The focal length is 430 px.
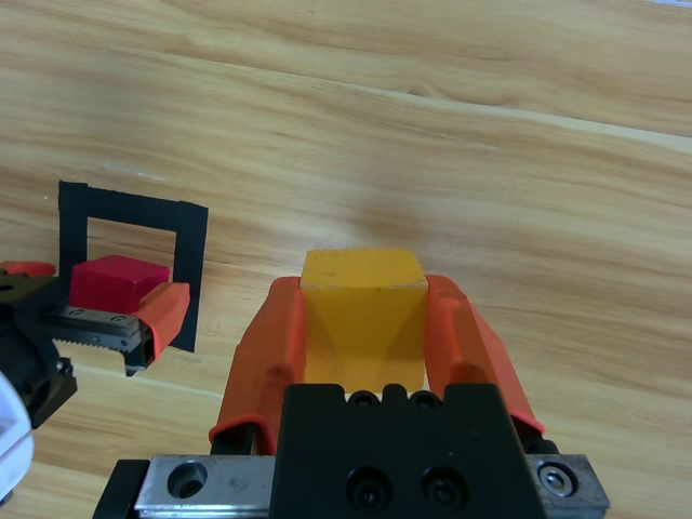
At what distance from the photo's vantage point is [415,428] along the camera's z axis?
74 mm

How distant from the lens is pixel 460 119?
0.247 m

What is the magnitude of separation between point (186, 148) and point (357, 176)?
10.9 centimetres

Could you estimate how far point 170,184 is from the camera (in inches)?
10.67

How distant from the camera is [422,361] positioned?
0.476ft

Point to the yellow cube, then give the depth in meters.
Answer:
(361, 298), 0.136 meters

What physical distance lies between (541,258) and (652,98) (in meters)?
0.106

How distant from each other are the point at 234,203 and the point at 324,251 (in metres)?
0.132

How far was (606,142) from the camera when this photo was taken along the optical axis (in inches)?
9.54

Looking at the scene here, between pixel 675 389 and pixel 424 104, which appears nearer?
pixel 424 104

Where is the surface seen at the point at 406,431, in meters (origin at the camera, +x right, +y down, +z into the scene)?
(0.010, 0.028, 0.074)

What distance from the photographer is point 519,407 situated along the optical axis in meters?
0.091

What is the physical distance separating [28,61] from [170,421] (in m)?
0.256

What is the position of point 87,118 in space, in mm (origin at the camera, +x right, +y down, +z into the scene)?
(-164, -95, 266)

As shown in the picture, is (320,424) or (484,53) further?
(484,53)

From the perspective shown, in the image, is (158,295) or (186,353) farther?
(186,353)

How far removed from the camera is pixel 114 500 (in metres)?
0.074

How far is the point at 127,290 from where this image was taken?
9.64 inches
